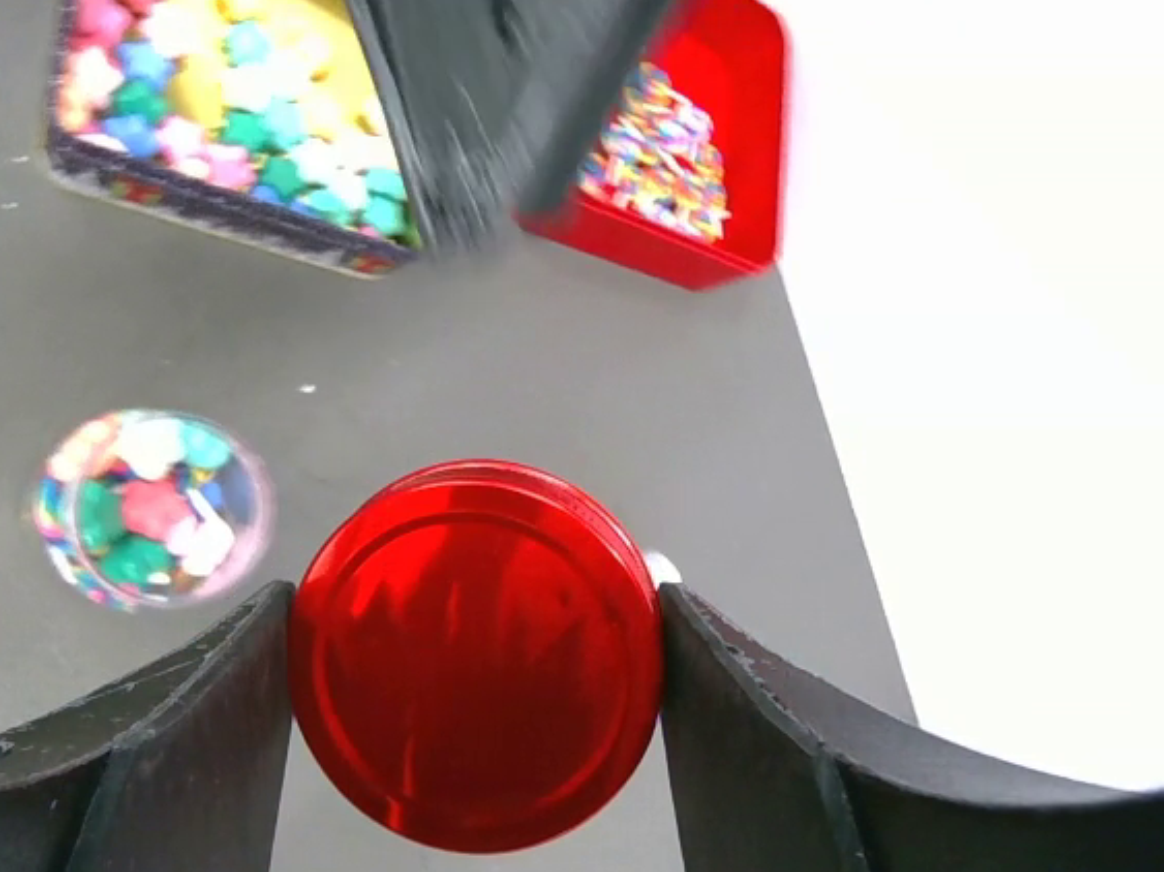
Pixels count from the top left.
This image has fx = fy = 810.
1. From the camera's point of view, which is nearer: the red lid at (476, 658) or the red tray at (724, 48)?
the red lid
